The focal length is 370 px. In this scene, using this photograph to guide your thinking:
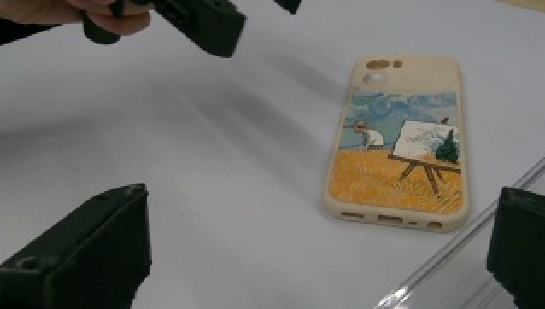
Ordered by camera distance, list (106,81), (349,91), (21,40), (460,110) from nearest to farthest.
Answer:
(460,110)
(349,91)
(106,81)
(21,40)

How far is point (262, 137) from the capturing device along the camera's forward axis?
0.889 feet

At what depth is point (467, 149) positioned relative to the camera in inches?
8.94

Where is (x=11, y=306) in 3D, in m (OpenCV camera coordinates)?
(-0.040, 0.023, 0.056)

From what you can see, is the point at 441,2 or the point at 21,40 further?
the point at 21,40

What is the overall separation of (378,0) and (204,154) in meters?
0.261

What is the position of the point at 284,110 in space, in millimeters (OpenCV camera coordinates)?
(9, -34, 289)

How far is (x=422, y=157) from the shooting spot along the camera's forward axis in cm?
21.6

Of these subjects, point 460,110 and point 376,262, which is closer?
point 376,262

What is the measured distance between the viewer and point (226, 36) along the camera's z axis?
5.87 inches

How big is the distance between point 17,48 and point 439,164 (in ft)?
1.695

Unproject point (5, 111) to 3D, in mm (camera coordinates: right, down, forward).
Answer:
(-260, -41, 369)

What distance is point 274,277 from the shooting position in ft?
0.622

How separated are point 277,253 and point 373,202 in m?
0.059

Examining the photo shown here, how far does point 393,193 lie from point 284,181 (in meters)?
0.069

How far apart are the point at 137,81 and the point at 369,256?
0.280 m

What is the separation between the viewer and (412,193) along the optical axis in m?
0.198

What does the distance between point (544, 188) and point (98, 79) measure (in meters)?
0.385

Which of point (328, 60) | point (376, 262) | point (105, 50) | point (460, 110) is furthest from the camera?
point (105, 50)

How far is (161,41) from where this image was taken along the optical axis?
0.417m

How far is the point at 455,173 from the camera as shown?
203 mm

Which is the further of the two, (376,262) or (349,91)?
(349,91)

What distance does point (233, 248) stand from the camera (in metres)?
0.207
